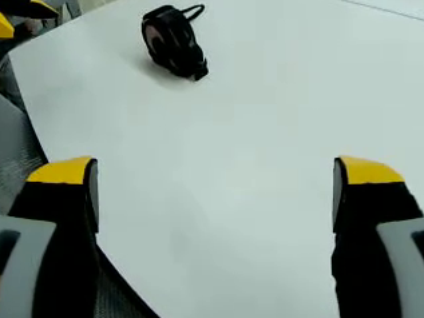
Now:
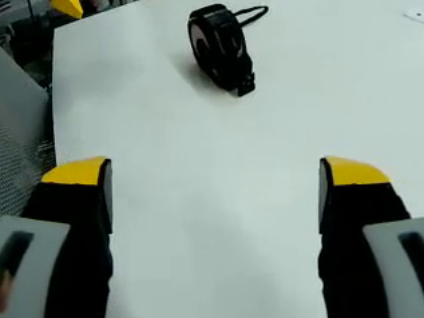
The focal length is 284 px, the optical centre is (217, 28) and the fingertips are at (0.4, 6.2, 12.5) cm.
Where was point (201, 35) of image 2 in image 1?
[156, 33]
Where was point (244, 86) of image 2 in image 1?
[199, 71]
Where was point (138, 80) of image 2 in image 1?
[103, 82]
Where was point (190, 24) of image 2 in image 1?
[144, 26]
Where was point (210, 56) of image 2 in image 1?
[166, 50]
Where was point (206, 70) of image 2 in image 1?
[163, 63]
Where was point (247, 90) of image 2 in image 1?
[202, 74]
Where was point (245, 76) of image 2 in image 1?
[198, 63]
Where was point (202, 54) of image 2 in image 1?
[158, 50]
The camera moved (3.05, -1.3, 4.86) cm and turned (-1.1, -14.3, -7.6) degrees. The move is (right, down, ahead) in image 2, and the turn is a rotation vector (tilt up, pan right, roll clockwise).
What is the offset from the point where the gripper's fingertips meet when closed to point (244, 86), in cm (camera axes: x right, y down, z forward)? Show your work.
Same point in image 1: (199, 71)
Lens distortion: small
Corrected for the turn = (199, 71) rotated by (1.1, 14.3, 7.6) degrees = (265, 68)
Shift in x = 265 − 244 = 21 px
Pixels from centre = 265 − 217 = 48 px
Depth = (focal length × move right − pixels from centre × move ahead) / shift = (284 × 3.05 − 48 × 4.86) / 21 = (866.2 − 233.28) / 21 = 632.92 / 21 = 30.1 cm
Right of the camera = (x − centre x) × depth / focal length = (244 − 217) × 30.1 / 284 = 2.9 cm
Down from the camera = (y − centre y) × depth / focal length = (86 − 28) × 30.1 / 284 = 6.1 cm
Offset = (right, down, depth) − fingertips = (2.9, 6.1, 30.1) − (0.4, 6.2, 12.5) = (2.5, -0.1, 17.6) cm
Between the fingers? no
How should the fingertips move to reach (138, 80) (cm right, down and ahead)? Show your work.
Same point in image 1: (103, 82)
Lens distortion: too large to triangulate
Estimated depth ≈ 35.9 cm
Right of the camera ≈ -10.3 cm
Down from the camera ≈ 6.8 cm
Offset = (right, down, depth) − fingertips = (-10.3, 6.8, 35.9) − (0.4, 6.2, 12.5) = (-10.7, 0.6, 23.4) cm
Between the fingers? no
